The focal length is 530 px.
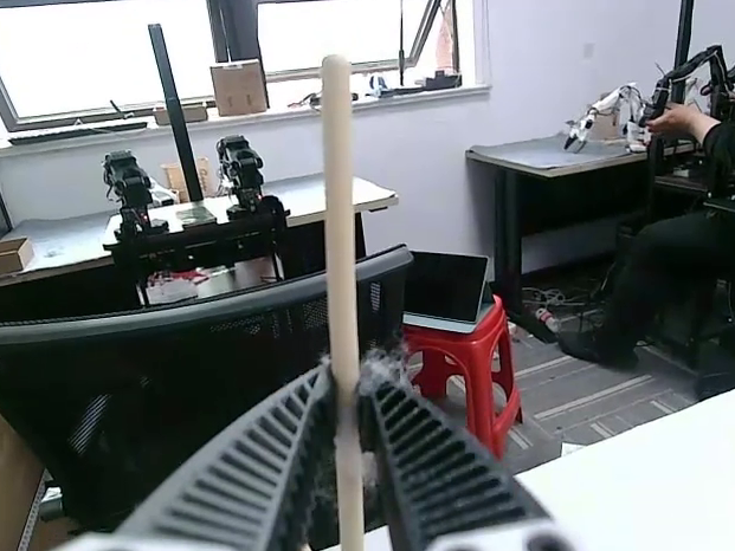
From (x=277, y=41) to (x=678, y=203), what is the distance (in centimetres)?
148.1

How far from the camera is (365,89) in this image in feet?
6.71

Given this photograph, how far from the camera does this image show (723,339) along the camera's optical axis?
1.77 meters

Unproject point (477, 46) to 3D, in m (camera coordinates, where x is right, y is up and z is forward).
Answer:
(0.417, 0.867, 2.028)

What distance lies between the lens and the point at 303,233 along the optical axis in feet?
5.03

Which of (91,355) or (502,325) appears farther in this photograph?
(502,325)

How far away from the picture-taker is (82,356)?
0.49m

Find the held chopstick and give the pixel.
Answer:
[336,203]

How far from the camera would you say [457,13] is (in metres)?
2.08

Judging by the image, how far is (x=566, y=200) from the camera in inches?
85.28

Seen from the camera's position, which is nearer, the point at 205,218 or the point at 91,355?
the point at 91,355

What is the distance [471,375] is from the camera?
132.6 cm

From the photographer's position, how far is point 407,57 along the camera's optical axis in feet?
6.90

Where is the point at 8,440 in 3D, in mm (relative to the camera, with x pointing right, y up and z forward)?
(-704, -324, 1055)

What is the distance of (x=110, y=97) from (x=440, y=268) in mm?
1282

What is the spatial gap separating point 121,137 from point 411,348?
1132mm

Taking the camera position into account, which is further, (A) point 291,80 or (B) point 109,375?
(A) point 291,80

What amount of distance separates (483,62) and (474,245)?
2.366 ft
